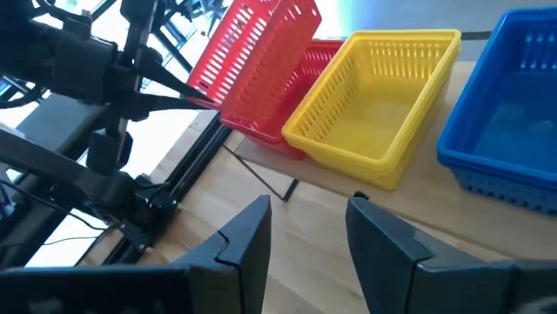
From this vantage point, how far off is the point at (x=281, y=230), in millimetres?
477 mm.

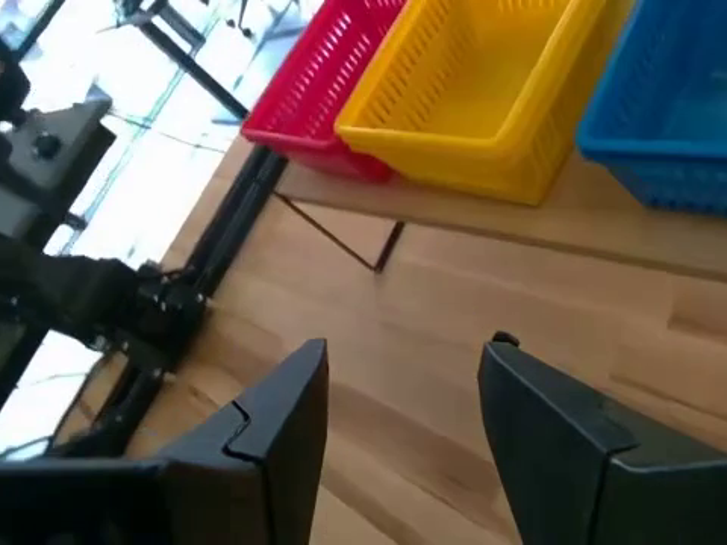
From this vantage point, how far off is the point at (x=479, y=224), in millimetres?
286 mm.

